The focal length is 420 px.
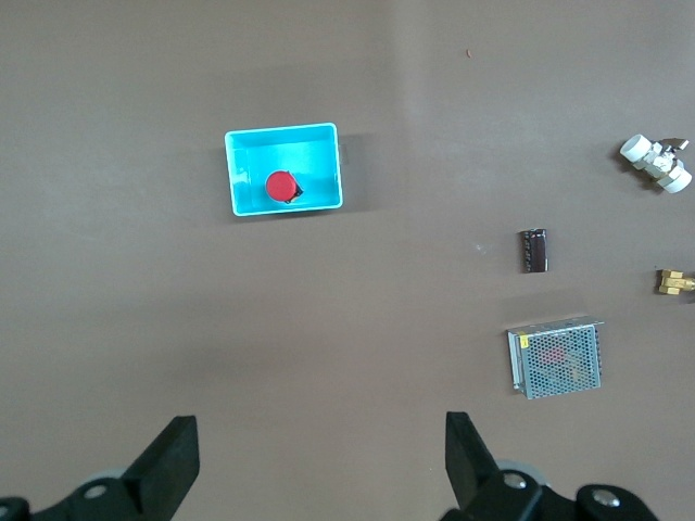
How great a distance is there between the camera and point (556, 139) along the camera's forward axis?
0.60 metres

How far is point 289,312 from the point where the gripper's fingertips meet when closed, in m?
0.48

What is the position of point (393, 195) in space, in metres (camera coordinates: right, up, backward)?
(0.062, 0.101, -0.616)

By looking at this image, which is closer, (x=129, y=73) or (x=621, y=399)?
(x=129, y=73)

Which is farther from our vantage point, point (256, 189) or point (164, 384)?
point (164, 384)

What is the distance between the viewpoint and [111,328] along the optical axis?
2.110 feet

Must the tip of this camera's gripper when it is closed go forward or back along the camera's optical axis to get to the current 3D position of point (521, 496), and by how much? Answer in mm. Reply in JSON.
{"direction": "back", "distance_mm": 66}

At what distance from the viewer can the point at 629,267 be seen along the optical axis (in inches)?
24.68

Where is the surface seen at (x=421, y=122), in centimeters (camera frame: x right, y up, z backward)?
(10.2, 20.5, -60.2)

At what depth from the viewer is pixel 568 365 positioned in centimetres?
61.3

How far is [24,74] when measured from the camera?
596 millimetres

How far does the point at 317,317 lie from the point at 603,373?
451 millimetres

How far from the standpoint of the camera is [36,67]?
1.952 ft

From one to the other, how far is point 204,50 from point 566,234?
58.8 cm

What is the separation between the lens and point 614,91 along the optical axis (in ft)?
1.95

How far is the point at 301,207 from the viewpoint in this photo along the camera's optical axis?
586mm

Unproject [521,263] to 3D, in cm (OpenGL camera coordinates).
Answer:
(25.5, 0.3, -62.7)

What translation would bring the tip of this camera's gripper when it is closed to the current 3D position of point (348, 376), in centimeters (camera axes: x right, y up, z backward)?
(0.6, -10.9, -48.6)

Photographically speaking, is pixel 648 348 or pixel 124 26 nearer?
pixel 124 26

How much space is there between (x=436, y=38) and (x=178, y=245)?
18.77 inches

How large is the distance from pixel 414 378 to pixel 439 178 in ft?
1.00

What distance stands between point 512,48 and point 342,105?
25.1 cm

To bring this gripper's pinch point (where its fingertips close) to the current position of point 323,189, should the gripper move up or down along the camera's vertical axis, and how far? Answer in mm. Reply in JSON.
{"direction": "up", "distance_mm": 173}

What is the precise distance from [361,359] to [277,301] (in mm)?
156

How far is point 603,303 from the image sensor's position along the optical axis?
634 mm
